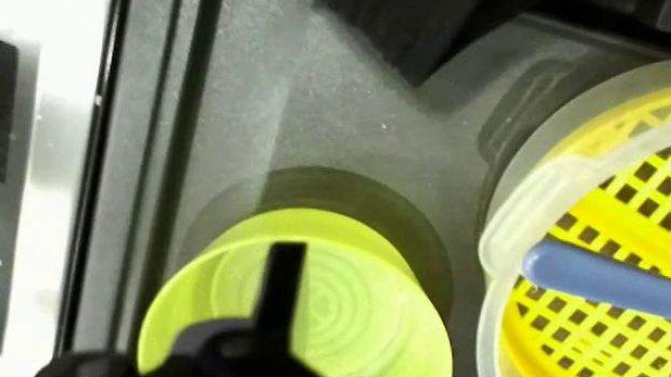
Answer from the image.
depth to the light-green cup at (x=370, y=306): 13.5 in
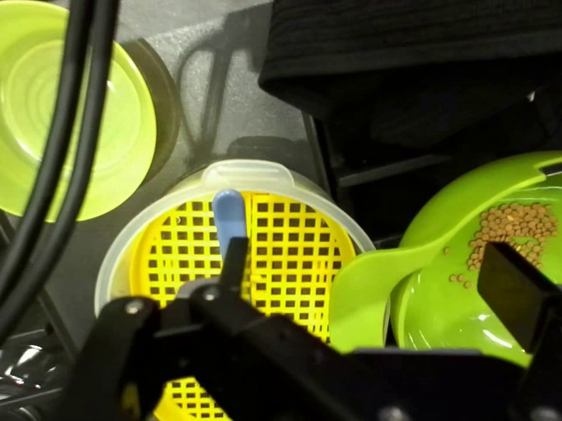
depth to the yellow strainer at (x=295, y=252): 12.0 in
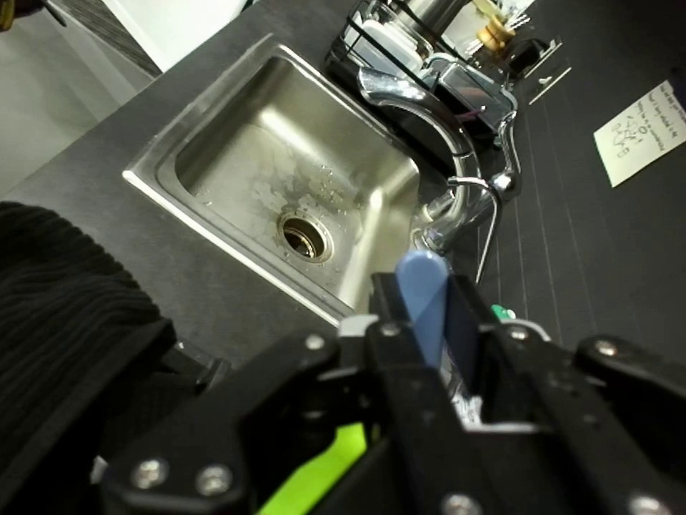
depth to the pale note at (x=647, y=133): 31.2 in
